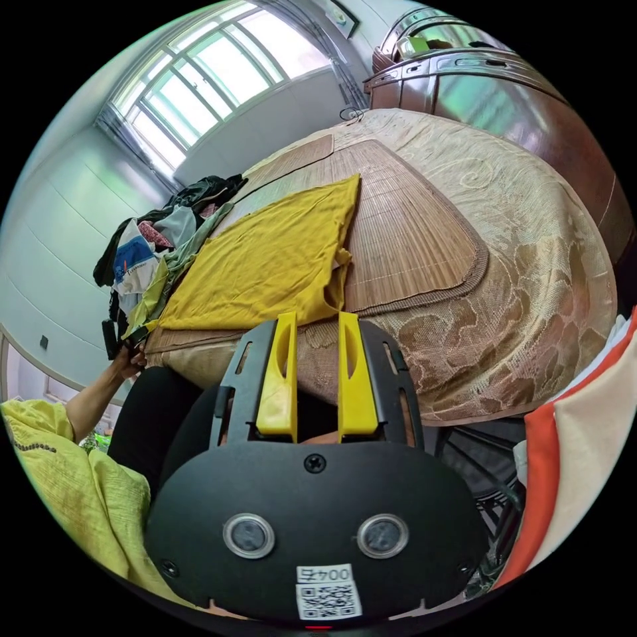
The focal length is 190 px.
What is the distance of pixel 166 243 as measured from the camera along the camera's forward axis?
2.383ft

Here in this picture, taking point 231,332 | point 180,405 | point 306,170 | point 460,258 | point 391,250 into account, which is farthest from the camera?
point 306,170

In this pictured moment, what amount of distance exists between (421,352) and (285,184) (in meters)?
0.777

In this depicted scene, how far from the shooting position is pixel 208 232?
0.744 meters

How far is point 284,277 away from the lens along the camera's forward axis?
30.7 centimetres

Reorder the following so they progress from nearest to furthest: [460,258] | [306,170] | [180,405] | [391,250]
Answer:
[460,258]
[391,250]
[180,405]
[306,170]

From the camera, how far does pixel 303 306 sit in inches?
9.80

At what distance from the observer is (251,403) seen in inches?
2.63

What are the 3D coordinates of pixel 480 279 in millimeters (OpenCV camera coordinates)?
(186, -51, 162)

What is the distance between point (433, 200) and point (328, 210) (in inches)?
8.29

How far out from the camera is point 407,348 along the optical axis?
19.2 cm

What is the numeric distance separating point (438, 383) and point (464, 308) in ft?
0.323

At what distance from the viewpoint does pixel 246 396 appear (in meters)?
0.069

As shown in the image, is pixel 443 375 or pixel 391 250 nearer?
pixel 443 375

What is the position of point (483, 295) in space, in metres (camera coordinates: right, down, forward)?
(0.184, -0.031, 0.158)

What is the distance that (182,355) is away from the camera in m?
0.386

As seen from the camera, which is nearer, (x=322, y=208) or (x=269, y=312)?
(x=269, y=312)

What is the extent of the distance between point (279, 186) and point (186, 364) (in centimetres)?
73.0

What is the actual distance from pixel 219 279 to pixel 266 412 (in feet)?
1.524

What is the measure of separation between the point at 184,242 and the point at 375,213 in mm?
932

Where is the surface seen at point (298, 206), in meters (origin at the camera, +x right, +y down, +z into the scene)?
(-0.054, -0.314, 0.437)

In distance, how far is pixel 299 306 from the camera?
25.7cm

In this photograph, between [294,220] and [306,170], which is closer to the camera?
[294,220]
